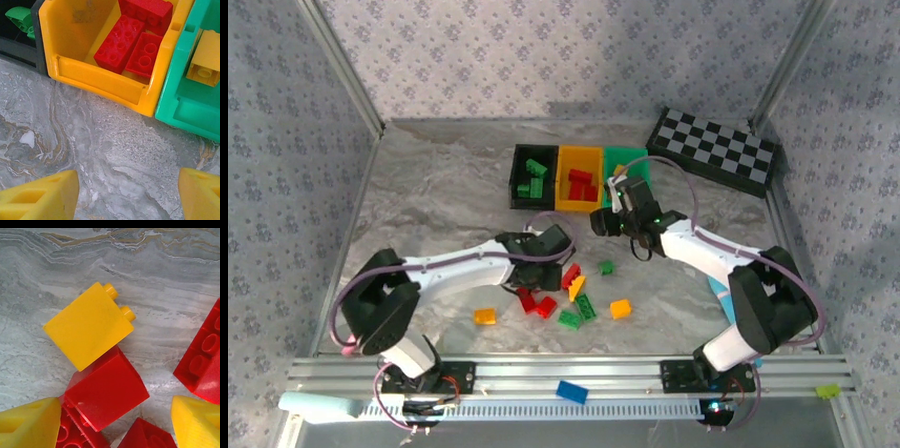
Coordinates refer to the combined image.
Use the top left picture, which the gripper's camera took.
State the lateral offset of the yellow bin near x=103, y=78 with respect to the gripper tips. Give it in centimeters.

2.2 centimeters to the left.

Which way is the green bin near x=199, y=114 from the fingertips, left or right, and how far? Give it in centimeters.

5.8 centimeters to the right.

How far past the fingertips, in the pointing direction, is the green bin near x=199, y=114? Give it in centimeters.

5.8 centimeters.

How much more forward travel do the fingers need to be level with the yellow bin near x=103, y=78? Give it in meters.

0.094 meters.

